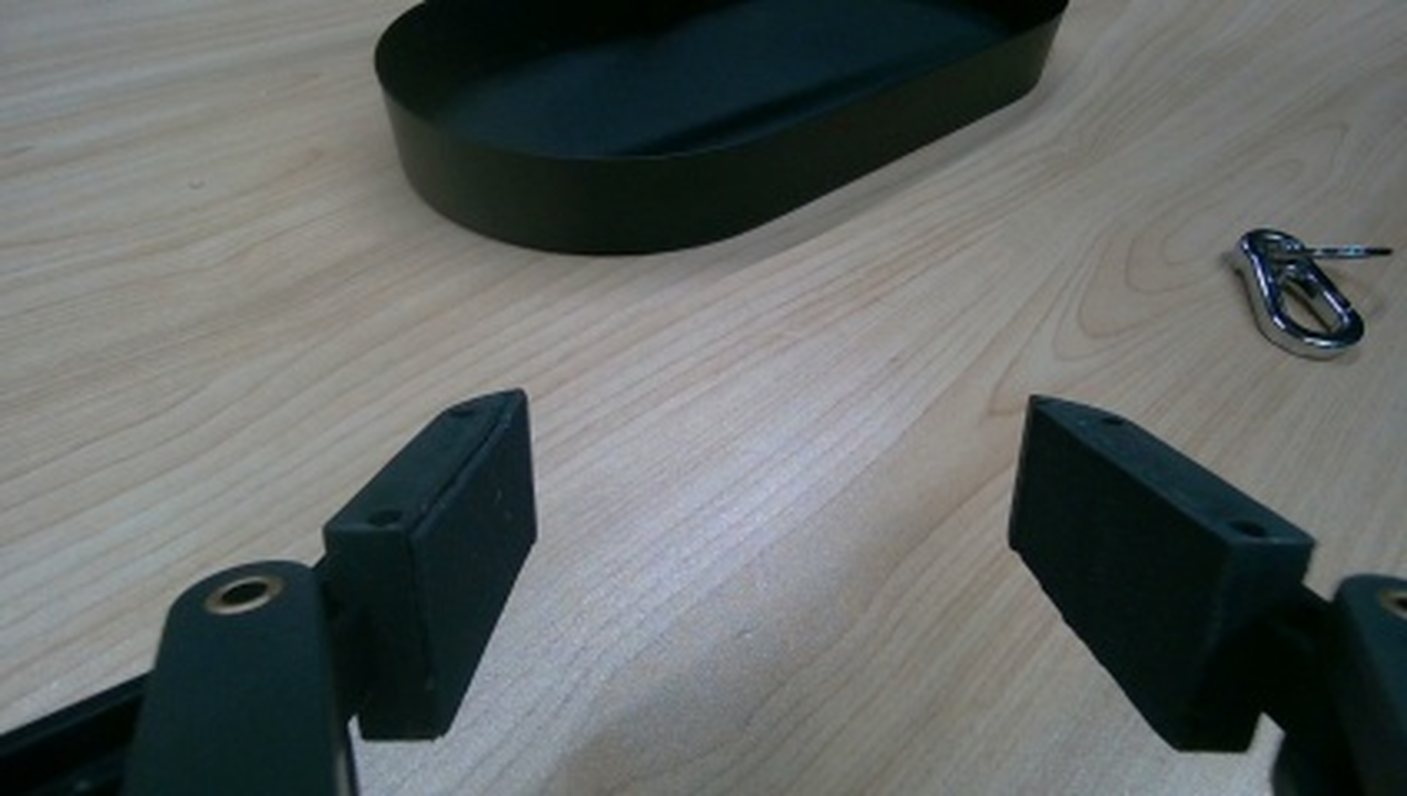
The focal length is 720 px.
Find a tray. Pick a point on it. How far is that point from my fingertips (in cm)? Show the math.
Where the fingertips would meet: pixel (765, 446), depth: about 11.4 cm
Tray: pixel (618, 127), depth: about 26.3 cm
Ahead = object depth - fingertip depth = 26.3 - 11.4 = 14.9 cm
Right of the fingertips: about -4.1 cm
Down from the fingertips: about -10.7 cm
Total distance = sqrt(ahead^2 + right^2 + down^2) = sqrt(14.9^2 + (-4.1)^2 + (-10.7)^2) = 18.8 cm
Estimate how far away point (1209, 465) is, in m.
0.166
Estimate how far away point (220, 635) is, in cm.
5.8
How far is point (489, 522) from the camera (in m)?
0.083
